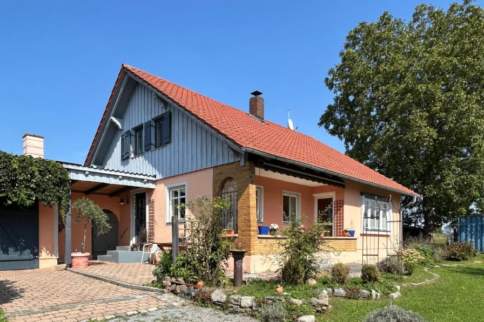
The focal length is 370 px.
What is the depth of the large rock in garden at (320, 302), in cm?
649.6
